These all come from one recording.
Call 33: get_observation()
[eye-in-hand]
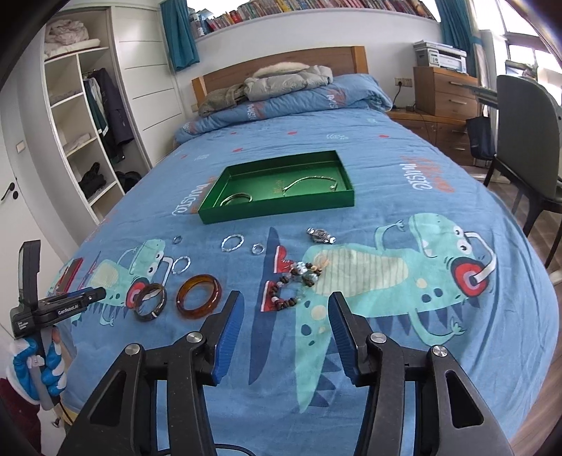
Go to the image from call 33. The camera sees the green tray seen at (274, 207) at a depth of fifteen inches.
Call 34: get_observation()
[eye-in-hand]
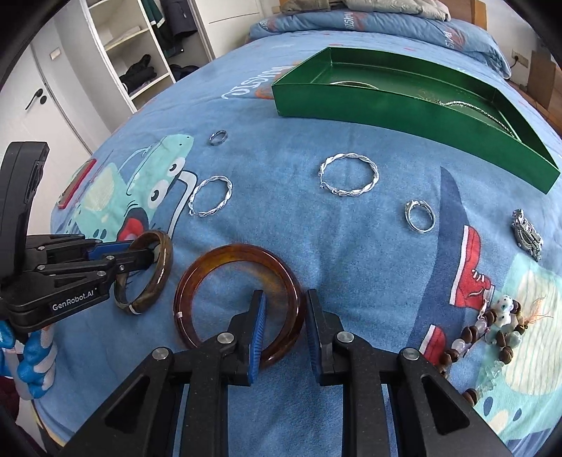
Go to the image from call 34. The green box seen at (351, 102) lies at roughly six inches from the camera.
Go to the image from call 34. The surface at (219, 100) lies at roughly ten inches from the camera.
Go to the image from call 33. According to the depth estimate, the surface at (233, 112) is fifty-one inches from the camera.
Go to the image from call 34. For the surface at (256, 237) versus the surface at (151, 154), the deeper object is the surface at (151, 154).
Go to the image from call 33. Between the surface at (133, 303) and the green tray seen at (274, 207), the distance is thirteen inches.
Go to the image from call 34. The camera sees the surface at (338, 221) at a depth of five inches.
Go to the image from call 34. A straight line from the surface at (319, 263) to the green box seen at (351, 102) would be five inches long.
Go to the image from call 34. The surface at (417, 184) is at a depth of five inches.
